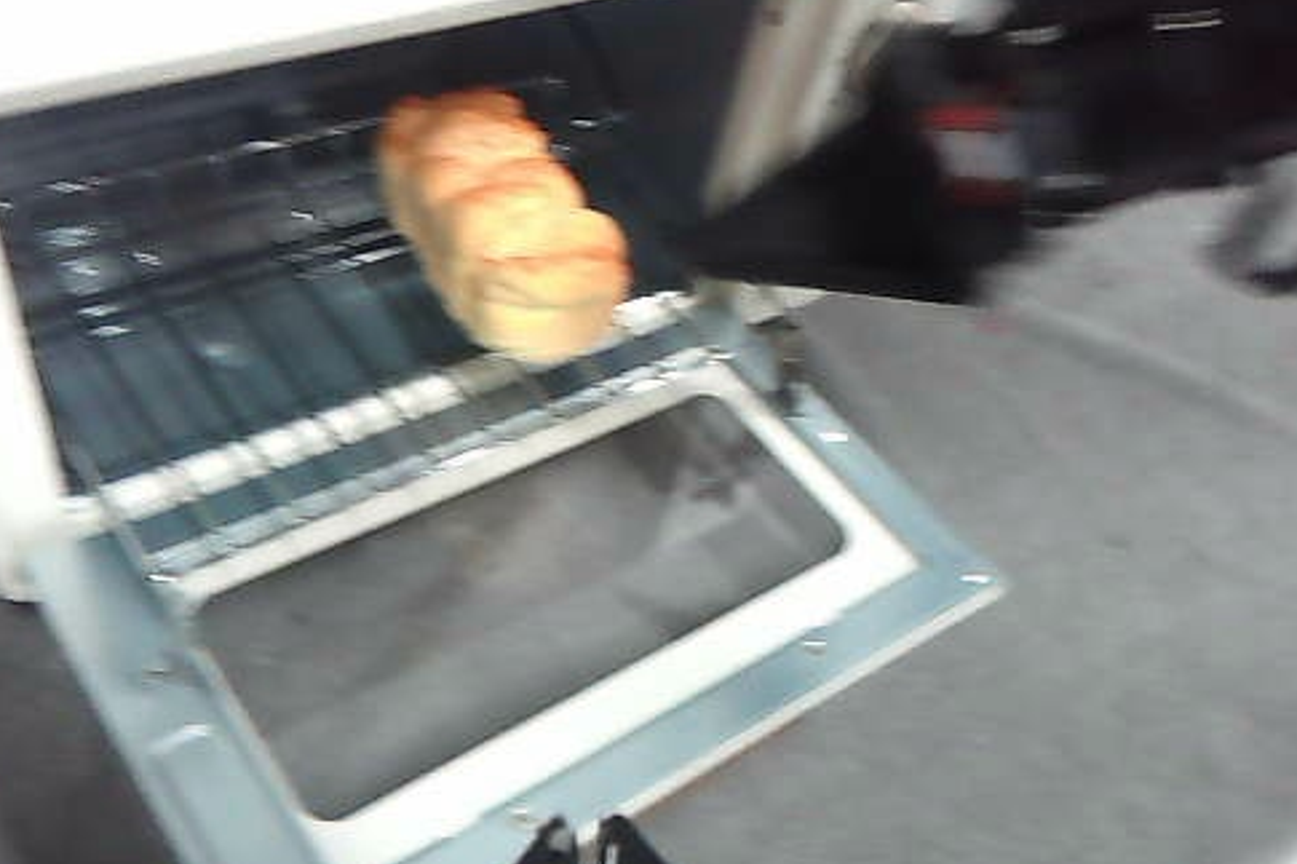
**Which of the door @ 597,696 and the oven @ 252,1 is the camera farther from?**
the door

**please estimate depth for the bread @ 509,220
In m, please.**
0.400 m

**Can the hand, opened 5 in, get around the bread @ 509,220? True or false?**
true

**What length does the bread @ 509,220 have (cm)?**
11.7 cm

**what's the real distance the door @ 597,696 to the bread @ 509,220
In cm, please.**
15.9 cm

